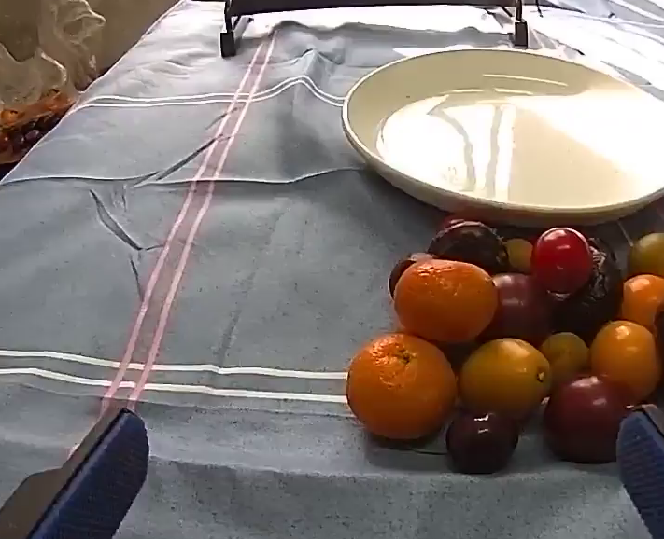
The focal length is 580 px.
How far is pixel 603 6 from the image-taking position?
0.740 m

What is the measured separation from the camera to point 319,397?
261mm

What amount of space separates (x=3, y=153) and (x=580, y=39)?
3.761 feet

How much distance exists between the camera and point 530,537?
0.181 meters

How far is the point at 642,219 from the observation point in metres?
0.344

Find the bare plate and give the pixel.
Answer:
(515, 192)

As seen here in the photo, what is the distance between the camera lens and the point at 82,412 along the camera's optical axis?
25.7cm

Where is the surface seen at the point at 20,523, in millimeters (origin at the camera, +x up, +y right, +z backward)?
(-39, -49, -73)

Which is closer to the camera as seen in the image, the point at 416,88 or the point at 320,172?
the point at 320,172

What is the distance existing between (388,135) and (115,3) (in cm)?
123.9

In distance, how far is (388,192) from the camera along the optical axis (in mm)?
368

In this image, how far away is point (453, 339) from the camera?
0.776 feet

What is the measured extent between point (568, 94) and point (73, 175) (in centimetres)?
42.5

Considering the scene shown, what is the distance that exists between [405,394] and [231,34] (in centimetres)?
53.1

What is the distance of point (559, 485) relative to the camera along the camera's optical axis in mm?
195

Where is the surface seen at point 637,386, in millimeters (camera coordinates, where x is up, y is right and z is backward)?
(-53, 134, -224)

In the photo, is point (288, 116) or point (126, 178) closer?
point (126, 178)

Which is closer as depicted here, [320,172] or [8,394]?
[8,394]
